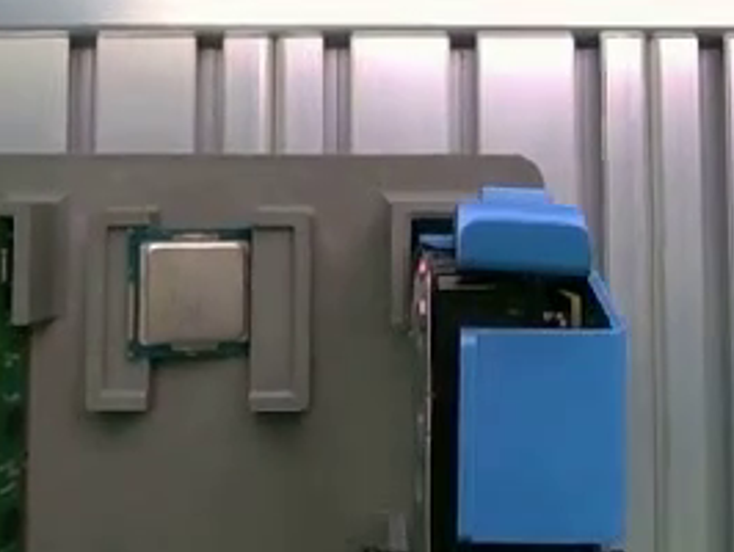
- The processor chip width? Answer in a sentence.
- The processor chip measures 3.1 cm across.
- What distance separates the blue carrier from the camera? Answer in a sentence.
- The range from the camera to the blue carrier is 12.5 cm.
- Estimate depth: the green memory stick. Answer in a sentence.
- The green memory stick appears at a camera distance of 30.5 cm.
